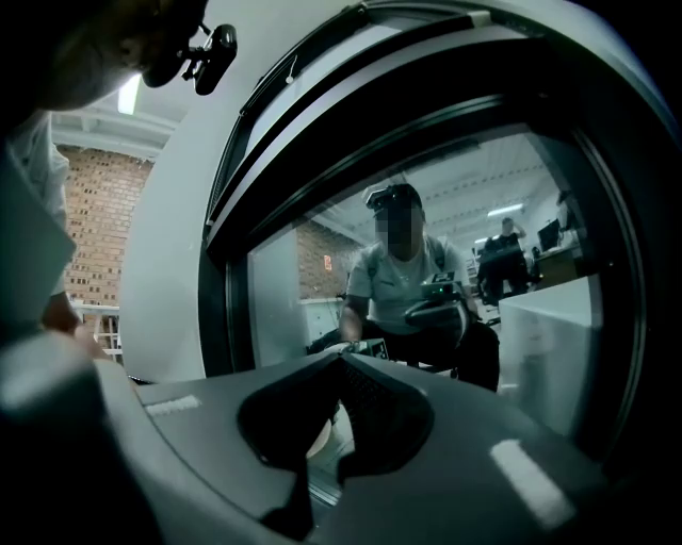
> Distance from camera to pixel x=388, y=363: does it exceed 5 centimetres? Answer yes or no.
yes
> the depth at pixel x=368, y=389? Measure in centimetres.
It's 7.3 centimetres away.
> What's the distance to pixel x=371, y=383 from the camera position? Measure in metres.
Its depth is about 0.071 metres.
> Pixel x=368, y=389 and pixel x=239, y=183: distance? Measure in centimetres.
The distance is about 42.2 centimetres.
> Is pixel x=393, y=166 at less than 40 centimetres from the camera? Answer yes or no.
yes
